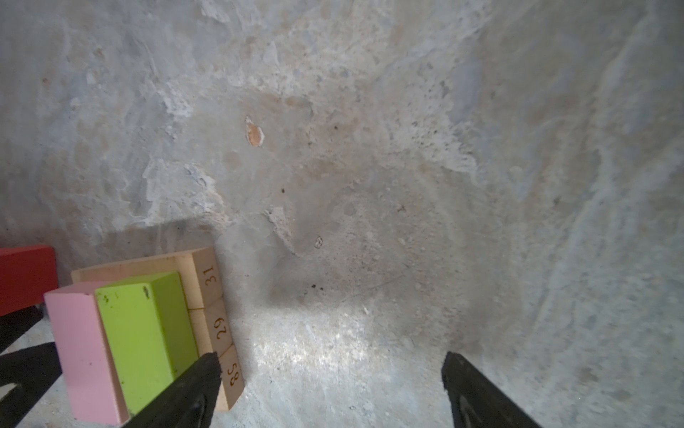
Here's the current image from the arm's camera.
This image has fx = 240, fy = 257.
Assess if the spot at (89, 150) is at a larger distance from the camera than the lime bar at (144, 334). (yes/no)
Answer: yes
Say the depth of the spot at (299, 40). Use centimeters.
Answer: Its depth is about 9.9 cm.
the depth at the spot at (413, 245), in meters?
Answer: The spot at (413, 245) sits about 0.102 m away.
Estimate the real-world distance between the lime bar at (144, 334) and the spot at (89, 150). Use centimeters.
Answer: Roughly 9.9 cm.
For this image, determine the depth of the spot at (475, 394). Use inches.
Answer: It's roughly 2.8 in from the lens.
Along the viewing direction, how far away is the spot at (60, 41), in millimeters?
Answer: 122 mm.
